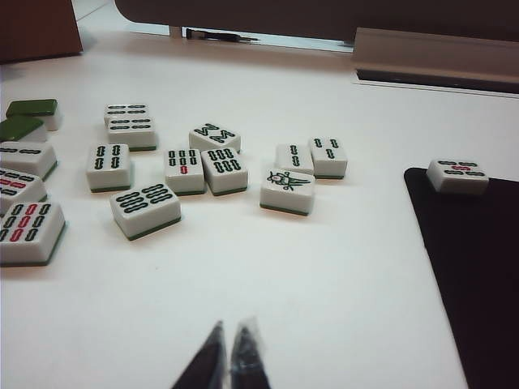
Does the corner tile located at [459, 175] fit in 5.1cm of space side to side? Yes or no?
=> yes
